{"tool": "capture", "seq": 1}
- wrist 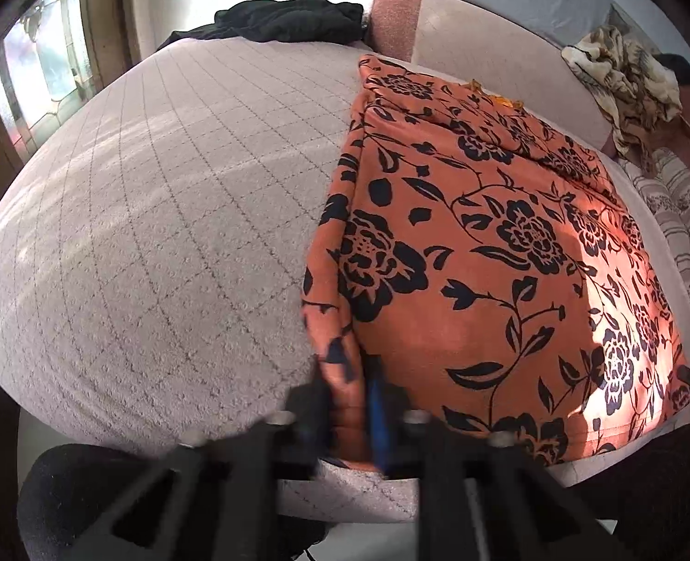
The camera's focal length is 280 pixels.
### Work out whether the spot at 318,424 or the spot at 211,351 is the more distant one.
the spot at 211,351

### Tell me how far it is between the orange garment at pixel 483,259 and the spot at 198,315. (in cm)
17.1 cm

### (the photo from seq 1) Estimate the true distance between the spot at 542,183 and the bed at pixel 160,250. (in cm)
33.6 cm

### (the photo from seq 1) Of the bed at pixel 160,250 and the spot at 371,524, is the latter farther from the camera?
no

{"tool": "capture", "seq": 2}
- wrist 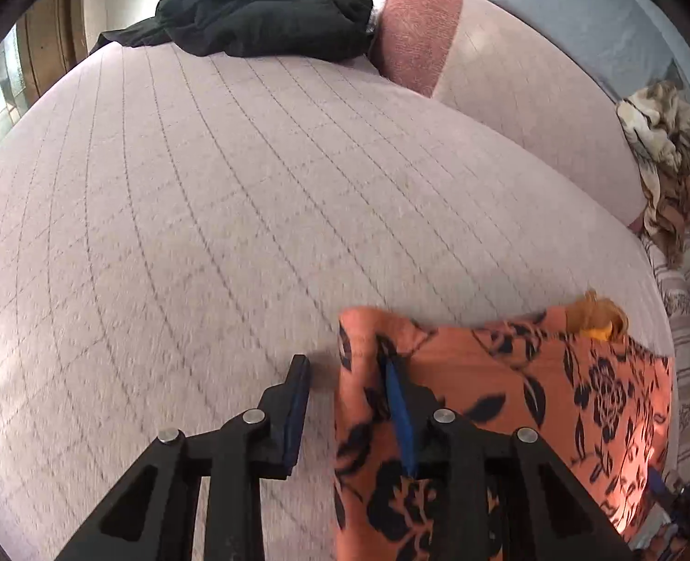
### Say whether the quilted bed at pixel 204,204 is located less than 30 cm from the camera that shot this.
yes

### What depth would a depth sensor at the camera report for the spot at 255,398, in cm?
11.0 cm

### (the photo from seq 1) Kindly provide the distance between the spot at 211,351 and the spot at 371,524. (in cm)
11.8 cm

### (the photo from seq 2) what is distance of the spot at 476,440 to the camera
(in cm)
6.2 cm

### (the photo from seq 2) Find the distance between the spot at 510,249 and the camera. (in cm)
20.5 cm

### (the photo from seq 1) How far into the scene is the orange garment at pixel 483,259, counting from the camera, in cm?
16.9 cm

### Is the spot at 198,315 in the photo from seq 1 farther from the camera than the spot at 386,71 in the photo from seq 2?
no

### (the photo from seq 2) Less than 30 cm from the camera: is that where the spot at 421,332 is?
yes

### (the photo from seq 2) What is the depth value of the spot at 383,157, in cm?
21.2 cm

